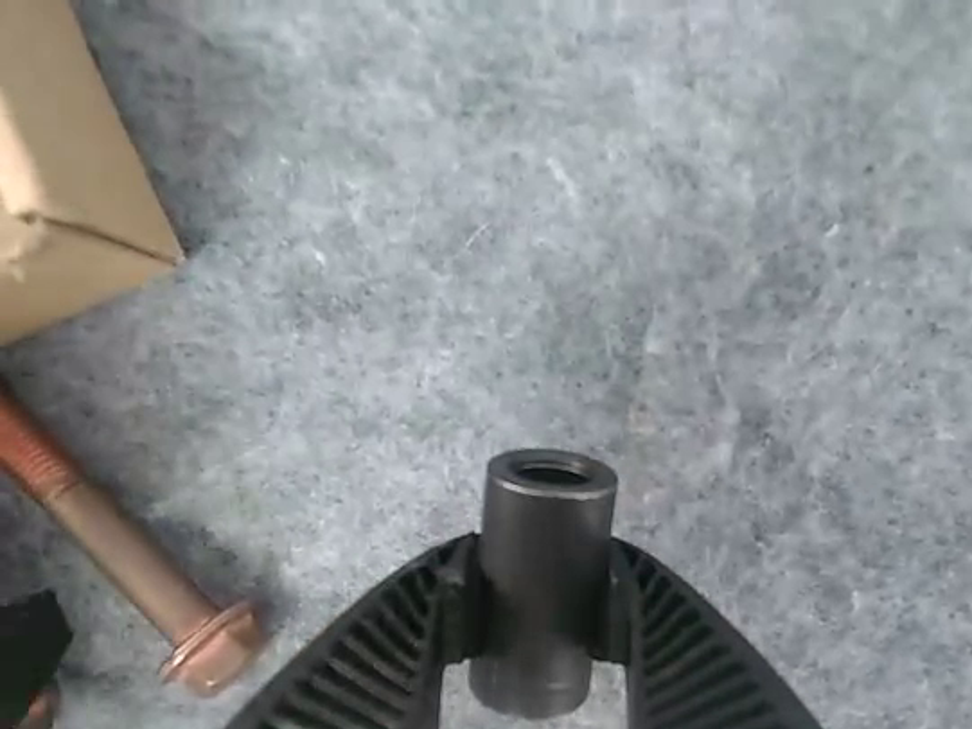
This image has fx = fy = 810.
Question: How long would the short dark metal sleeve at (548, 501) be if I held it up to a ruler? Tell me briefly.
Answer: I make the short dark metal sleeve at (548, 501) about 40 millimetres.

Question: Please work out how wide the short dark metal sleeve at (548, 501) is. Tell me briefly.
Answer: Approximately 18 millimetres.

Question: between the bolt at (218, 641) and the box at (85, 232) which is further from camera
Tell me briefly.
Answer: Probably the bolt.

Question: i need the depth for the short dark metal sleeve at (548, 501)
Tell me briefly.
Answer: The short dark metal sleeve at (548, 501) sits about 115 millimetres away.

